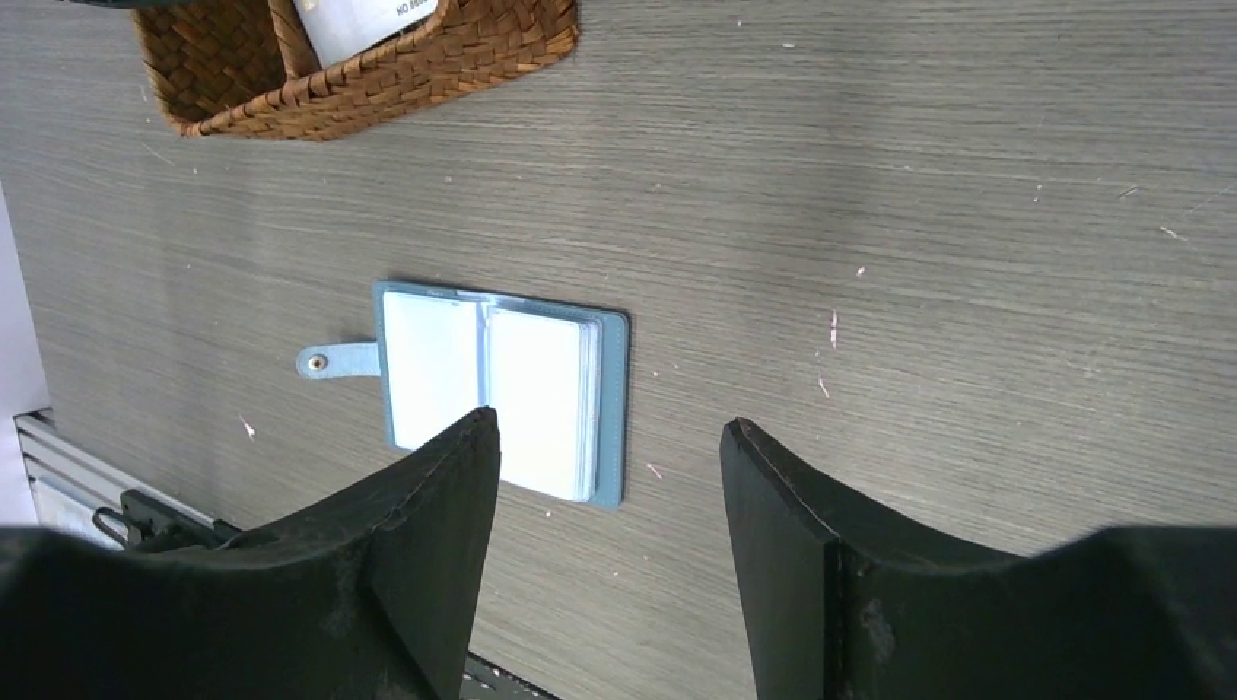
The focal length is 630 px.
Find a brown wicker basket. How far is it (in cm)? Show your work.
Pixel: (242, 83)
Edges: (148, 70), (533, 70)
Size in the image = 533 - 148 = 385 px
True size ≈ 18.1 cm
Depth = focal length * true size / size in the image = 630 * 18.1 / 385 = 29.6 cm
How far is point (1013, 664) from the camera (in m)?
0.04
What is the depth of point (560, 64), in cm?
28.6
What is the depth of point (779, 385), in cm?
27.6
